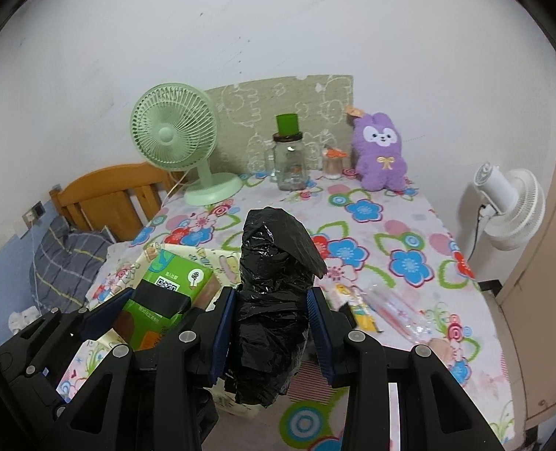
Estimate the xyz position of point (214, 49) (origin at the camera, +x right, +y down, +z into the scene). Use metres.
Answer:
(-0.172, -0.500, 0.478)

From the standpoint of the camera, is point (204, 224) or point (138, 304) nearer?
point (138, 304)

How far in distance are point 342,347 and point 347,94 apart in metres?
0.633

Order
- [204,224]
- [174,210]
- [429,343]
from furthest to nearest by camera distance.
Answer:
[174,210], [204,224], [429,343]

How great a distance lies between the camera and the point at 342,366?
6.4cm

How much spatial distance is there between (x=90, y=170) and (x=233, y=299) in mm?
1060

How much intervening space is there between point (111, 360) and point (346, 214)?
45.5 centimetres

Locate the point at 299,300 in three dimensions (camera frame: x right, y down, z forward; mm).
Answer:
(11, 38, 112)

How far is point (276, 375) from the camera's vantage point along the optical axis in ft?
0.289

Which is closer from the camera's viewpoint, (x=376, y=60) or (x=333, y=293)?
(x=333, y=293)

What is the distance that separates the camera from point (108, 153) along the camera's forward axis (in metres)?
0.682

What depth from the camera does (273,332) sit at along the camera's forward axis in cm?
9.7

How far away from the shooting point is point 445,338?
0.207 meters

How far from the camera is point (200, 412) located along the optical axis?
0.192 ft

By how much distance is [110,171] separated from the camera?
0.699 m

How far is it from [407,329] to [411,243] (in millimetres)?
178

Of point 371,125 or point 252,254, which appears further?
point 371,125

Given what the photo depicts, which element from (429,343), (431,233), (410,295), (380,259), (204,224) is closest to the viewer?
(429,343)

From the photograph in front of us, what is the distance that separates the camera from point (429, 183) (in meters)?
0.632

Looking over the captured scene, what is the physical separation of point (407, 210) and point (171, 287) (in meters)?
0.479

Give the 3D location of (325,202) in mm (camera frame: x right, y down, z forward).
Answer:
(107, -53, 505)

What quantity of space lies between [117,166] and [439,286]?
1014mm

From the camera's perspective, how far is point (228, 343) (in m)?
0.090
